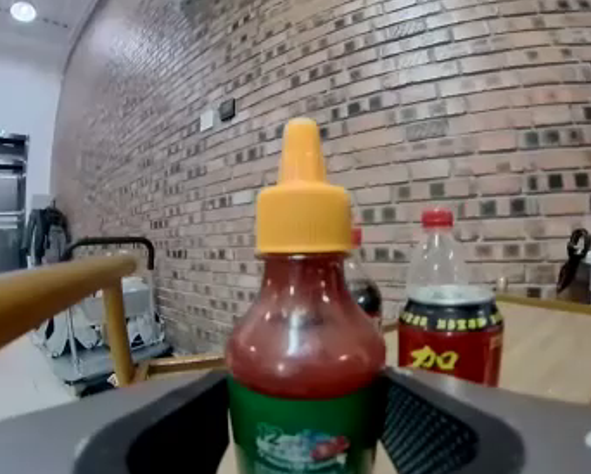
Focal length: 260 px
Report the depth value at the spot at <213, 360>. Round it. Spell it out. Answer: twelve inches
what depth is the spot at <406, 206> at
Round it. Spell it out. Answer: twenty-nine inches
From the camera, how far is the spot at <80, 139>? Round it. Spell it out. Answer: one hundred six inches
The spot at <189, 44> — depth? Round it. Spell it out. Answer: fifty-two inches
Estimate how far from the lens the spot at <386, 217> is. Round it. Spell it out. Answer: thirty-one inches
How far is the spot at <299, 213> from me, looking through this camera? Round it. Spell it out. Answer: four inches
How far away from the viewer does the spot at <71, 376> sit? Round it. Spell it out. Answer: forty-one inches
